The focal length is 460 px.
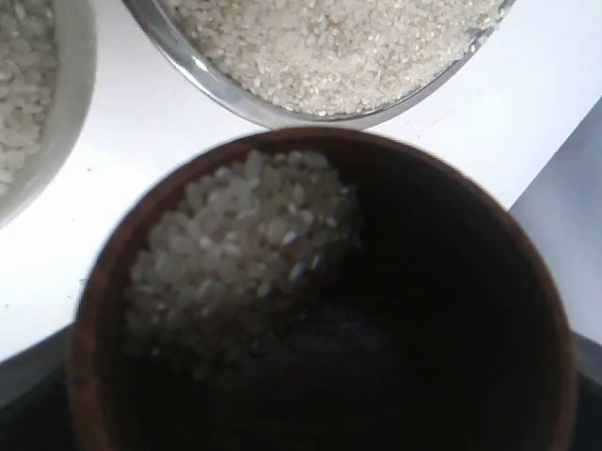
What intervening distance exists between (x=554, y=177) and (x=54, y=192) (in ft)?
2.190

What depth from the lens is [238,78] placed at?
16.3 centimetres

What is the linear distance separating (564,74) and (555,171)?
0.968 feet

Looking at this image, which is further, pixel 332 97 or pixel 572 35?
pixel 572 35

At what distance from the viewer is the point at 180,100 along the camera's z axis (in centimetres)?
20.7

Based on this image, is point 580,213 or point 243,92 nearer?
point 243,92

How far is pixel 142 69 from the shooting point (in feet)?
0.623

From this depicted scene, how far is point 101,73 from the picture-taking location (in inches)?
7.13

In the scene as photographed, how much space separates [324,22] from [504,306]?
0.431ft

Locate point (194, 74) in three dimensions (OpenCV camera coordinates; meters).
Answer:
(-0.034, -0.042, 0.148)

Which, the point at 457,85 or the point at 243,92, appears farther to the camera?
the point at 457,85

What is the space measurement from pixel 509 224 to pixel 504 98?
33.3 cm

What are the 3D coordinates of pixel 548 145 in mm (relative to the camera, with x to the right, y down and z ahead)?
(258, -65, 486)

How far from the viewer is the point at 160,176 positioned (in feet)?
0.732

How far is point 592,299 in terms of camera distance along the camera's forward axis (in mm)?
621

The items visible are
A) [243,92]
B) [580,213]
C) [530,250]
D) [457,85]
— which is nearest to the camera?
[530,250]

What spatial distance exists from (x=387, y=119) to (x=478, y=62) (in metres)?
0.145

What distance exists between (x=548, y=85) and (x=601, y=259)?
0.333 m

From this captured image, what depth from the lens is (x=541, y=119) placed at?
43.9 centimetres

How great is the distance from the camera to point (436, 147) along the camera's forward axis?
13.98 inches

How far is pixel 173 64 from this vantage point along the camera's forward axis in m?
0.142

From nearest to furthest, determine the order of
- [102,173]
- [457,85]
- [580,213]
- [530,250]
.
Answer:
[530,250], [102,173], [457,85], [580,213]

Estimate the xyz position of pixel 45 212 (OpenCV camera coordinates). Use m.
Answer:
(-0.109, 0.002, 0.200)
